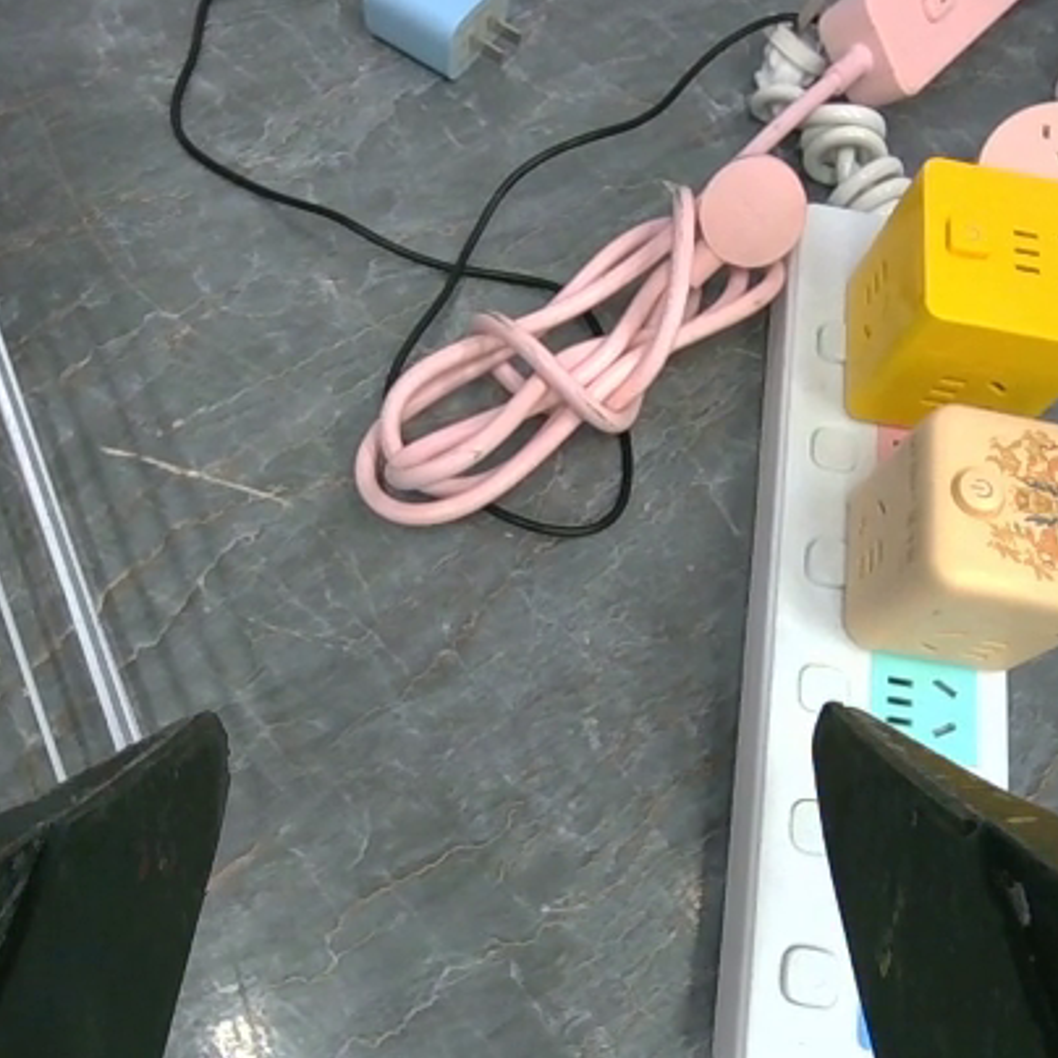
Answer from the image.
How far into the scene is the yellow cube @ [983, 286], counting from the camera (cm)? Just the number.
29
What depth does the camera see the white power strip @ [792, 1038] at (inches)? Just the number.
11
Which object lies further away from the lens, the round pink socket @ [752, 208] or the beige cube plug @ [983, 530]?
round pink socket
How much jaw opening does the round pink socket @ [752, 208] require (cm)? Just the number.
4
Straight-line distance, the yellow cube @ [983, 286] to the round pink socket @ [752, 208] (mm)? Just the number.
89
